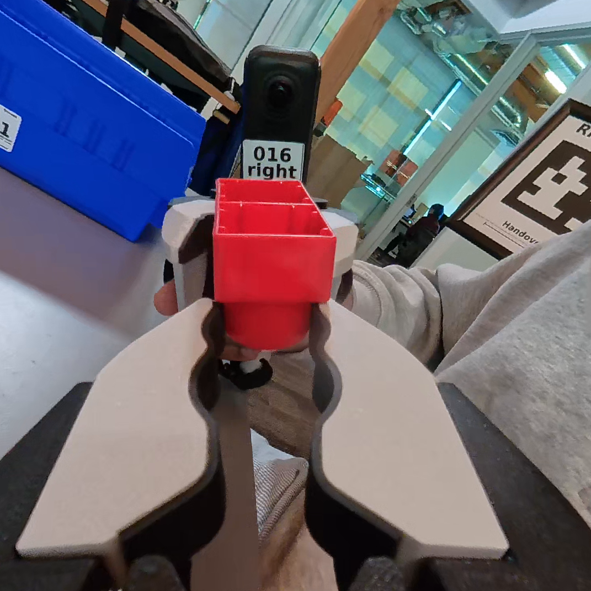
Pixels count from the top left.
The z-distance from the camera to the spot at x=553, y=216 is 31.8 inches.
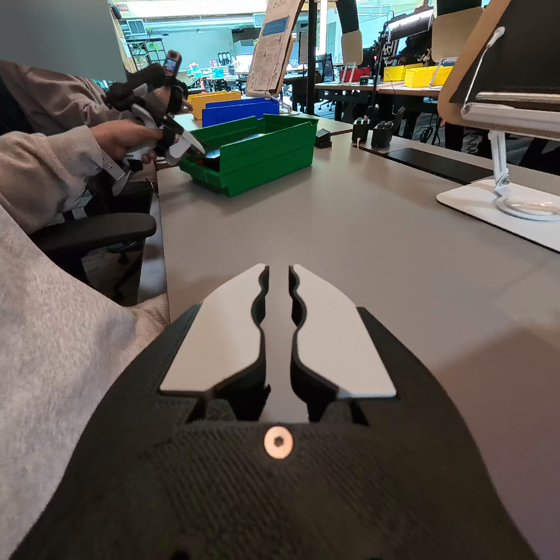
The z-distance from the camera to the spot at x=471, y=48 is 13.4 inches.
